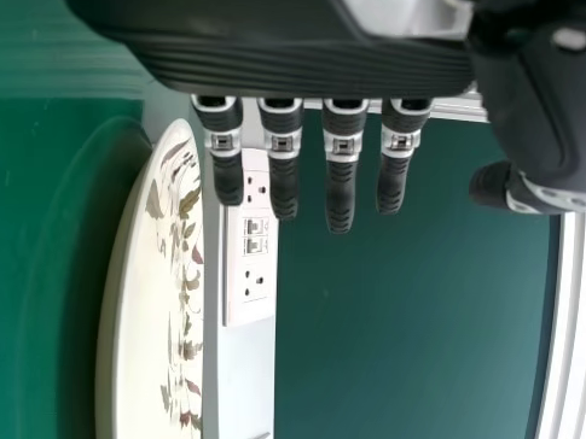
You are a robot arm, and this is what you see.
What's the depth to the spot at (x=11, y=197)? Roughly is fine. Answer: 91 mm
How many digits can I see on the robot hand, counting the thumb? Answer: Five digits
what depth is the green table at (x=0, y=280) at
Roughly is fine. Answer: 88 mm
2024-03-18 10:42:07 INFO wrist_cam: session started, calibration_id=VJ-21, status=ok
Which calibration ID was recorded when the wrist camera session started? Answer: The calibration ID was VJ-21.
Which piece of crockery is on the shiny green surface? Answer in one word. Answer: Plate
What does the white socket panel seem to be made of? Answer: White plastic
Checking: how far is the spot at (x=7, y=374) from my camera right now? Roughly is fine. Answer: 89 mm
